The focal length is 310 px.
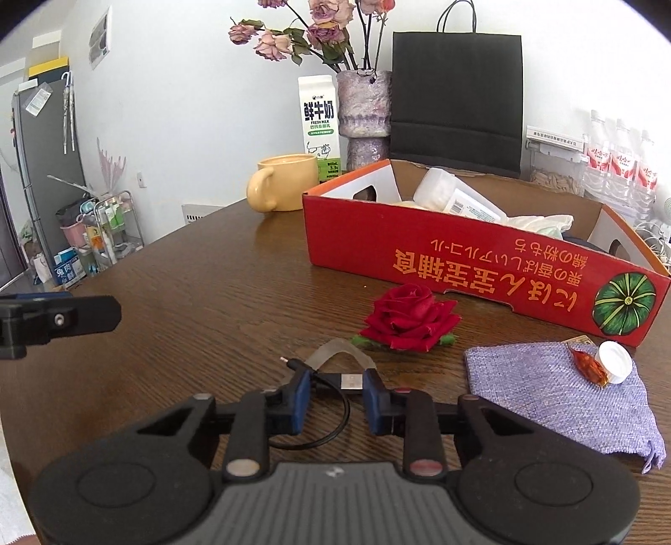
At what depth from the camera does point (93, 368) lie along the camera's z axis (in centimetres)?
19.0

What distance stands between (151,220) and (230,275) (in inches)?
58.10

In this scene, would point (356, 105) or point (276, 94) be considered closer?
point (356, 105)

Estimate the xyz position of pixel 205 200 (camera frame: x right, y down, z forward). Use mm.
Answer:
(-512, -399, 1098)

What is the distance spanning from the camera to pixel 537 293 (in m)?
0.202

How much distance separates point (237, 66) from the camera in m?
0.718

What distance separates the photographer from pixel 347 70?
0.491 m

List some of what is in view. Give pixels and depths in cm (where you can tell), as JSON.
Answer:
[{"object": "red box", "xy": [482, 268], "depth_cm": 21.6}, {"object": "black cable", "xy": [347, 411]}]

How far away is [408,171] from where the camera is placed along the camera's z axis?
41.8 centimetres

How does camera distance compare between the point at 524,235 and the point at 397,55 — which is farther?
the point at 397,55

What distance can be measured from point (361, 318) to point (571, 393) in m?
0.154

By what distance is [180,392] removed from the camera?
174 millimetres

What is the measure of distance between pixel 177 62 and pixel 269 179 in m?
0.968

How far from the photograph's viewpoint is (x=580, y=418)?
114mm

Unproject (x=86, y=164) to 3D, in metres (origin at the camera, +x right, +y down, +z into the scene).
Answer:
(-1.922, -1.062, 1.635)

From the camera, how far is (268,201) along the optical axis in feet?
1.442

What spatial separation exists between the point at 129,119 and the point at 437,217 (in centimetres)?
166.7
